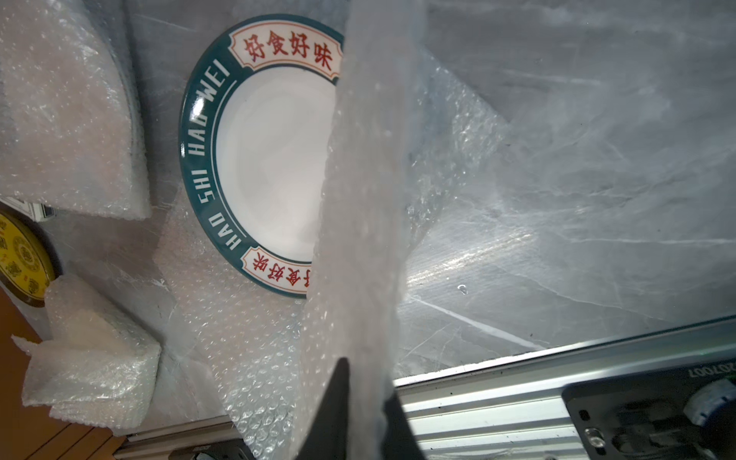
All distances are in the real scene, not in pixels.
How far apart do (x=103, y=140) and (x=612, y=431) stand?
498 millimetres

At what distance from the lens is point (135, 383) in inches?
13.12

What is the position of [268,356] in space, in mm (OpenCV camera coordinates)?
(-91, 121, 255)

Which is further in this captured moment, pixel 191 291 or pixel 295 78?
pixel 191 291

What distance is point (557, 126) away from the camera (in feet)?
0.542

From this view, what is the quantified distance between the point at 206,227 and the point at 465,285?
0.782 ft

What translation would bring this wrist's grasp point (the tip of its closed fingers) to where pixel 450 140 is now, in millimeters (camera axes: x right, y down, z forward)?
(64, -107, 90)

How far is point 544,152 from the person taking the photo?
171 millimetres

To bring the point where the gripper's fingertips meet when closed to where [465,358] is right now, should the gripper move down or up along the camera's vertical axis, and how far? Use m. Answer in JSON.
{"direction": "down", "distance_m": 0.062}

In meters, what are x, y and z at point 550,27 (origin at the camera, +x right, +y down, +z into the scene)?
(0.112, -0.109, 0.152)

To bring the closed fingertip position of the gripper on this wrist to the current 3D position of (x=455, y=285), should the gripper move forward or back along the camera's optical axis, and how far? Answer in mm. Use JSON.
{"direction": "forward", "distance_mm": 122}

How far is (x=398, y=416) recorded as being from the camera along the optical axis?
0.067m

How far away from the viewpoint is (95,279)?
36.7cm

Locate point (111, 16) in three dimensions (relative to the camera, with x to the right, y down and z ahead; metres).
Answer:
(-0.204, -0.159, 0.209)

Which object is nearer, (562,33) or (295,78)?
(562,33)

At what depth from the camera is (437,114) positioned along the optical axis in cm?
18.2

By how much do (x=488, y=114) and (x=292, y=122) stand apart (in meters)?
0.148

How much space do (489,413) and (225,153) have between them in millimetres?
337

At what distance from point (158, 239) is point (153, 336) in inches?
6.23

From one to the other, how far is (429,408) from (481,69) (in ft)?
0.942

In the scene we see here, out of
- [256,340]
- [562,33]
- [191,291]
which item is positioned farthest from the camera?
[191,291]

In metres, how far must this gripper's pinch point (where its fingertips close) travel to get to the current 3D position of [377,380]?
0.018

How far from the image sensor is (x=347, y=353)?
9.4 cm

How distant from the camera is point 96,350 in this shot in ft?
1.058

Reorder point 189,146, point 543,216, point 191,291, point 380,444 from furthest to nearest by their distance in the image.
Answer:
point 191,291
point 189,146
point 543,216
point 380,444

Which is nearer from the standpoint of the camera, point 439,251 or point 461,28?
point 461,28

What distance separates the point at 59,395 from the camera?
301 mm
